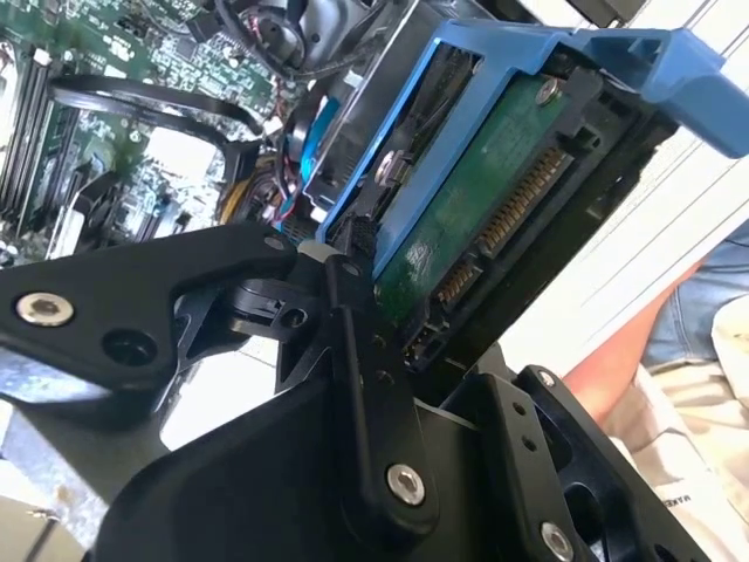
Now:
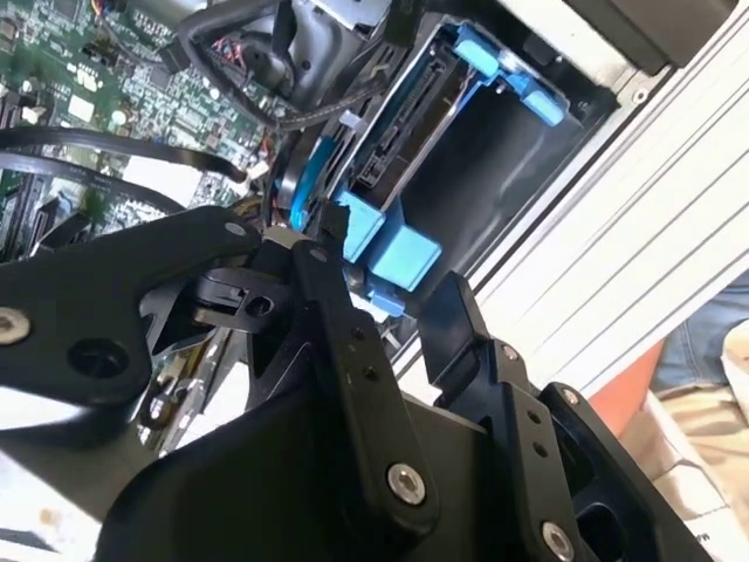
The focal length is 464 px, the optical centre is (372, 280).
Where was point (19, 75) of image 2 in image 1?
[61, 46]
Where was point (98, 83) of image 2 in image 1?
[130, 54]
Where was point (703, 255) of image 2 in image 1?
[684, 223]
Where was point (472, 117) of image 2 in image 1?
hidden
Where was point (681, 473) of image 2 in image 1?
[666, 441]
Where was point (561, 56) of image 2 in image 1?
[528, 15]
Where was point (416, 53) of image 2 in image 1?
[407, 14]
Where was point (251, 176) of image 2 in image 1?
[266, 131]
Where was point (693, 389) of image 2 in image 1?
[683, 364]
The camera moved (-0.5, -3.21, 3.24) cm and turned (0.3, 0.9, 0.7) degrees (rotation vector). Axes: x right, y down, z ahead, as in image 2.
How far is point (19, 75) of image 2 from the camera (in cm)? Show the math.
In image 1: (61, 46)
Lens distortion: small
With the camera's turn undone = (61, 46) rotated by (-0.3, -0.9, -0.7) degrees = (48, 50)
Parallax in x = 48 - 19 = 29 px
Pixels from centre = 48 - 372 = -324 px
Depth = (focal length · move right - pixels from centre · move ahead) / parallax = (464 · (-0.5) - (-324) · 3.24) / 29 = (-232 - (-1049.76)) / 29 = 817.76 / 29 = 28.2 cm
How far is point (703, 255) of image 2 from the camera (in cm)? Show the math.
In image 1: (684, 223)
Lens distortion: small
With the camera's turn undone = (684, 223) rotated by (-0.3, -0.9, -0.7) degrees = (673, 222)
Parallax in y = 222 - 255 = -33 px
Pixels from centre = 222 - 280 = -58 px
Depth = (focal length · move down - pixels from centre · move ahead) / parallax = (464 · (-3.21) - (-58) · 3.24) / (-33) = (-1489.44 - (-187.92)) / (-33) = -1301.52 / (-33) = 39.4 cm
